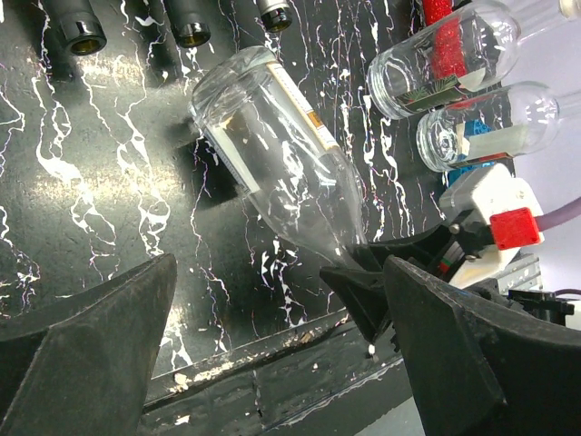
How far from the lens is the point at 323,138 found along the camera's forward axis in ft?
0.908

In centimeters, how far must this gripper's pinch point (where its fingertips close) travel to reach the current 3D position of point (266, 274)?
21.5

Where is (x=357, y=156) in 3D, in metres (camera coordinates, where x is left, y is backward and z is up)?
(-0.093, -0.452, 0.082)

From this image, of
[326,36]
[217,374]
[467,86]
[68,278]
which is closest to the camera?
[68,278]

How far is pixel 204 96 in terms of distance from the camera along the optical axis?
0.899ft

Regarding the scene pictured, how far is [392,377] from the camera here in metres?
0.454

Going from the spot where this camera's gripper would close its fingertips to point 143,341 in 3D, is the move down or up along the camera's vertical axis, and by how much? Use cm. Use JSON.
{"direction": "down", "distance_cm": 2.1}

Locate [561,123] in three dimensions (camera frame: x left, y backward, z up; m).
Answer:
(-0.332, -0.420, 0.116)

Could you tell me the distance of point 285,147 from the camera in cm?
27.4

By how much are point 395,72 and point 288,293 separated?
30.6 centimetres

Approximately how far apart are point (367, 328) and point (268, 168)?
15.7cm

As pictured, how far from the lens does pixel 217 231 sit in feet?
1.096

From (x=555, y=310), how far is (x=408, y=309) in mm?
448

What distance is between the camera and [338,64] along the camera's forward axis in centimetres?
44.6

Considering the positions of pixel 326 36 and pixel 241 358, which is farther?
pixel 326 36

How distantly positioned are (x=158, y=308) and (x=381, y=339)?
388 millimetres

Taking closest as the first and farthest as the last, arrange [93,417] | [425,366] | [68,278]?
[93,417], [425,366], [68,278]

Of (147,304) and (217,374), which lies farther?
(217,374)

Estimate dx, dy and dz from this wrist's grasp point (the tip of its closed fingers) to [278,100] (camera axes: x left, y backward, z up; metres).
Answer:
(0.002, -0.118, 0.109)

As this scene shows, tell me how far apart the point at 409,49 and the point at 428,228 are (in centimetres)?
24.9

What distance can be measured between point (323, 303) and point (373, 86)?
0.954ft

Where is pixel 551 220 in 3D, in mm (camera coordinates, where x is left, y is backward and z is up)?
(-132, -173, 0)

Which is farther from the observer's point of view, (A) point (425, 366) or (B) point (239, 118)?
(B) point (239, 118)

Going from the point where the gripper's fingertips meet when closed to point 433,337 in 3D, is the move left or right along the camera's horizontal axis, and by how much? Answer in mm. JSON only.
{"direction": "right", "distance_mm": 45}

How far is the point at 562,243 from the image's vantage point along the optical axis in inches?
27.30

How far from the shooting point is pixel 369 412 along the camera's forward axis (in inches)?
16.75

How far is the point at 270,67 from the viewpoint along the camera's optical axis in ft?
0.873
